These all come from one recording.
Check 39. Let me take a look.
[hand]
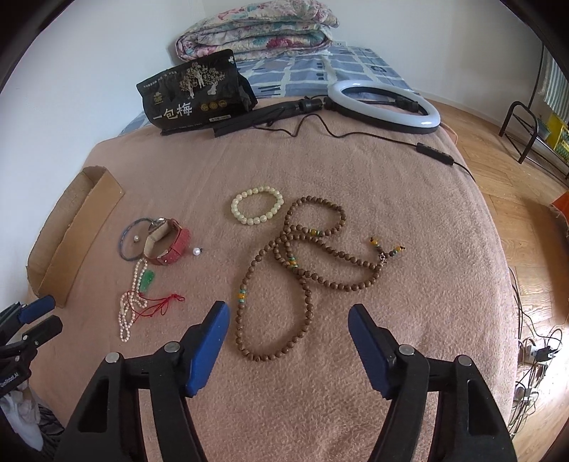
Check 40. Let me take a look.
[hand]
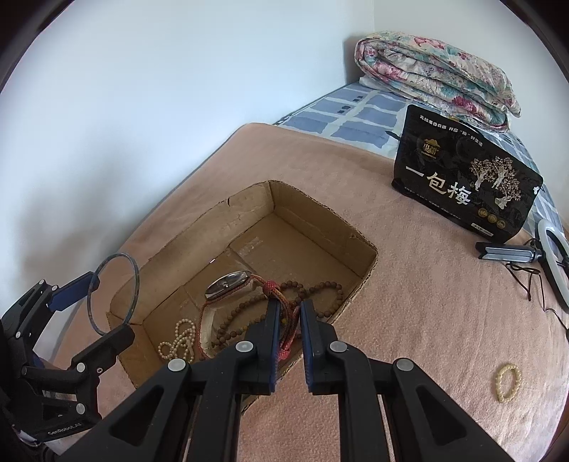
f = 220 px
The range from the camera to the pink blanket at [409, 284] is 9.2 inches.
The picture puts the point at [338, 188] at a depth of 13.0 inches.
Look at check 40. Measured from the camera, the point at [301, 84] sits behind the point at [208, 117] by 6.7 inches.
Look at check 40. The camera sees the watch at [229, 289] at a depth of 4.7 inches.
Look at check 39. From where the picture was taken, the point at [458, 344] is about 5.9 inches away.
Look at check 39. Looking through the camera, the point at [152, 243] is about 9.6 inches away.
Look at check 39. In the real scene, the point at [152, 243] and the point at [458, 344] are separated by 14.5 inches, point to point.
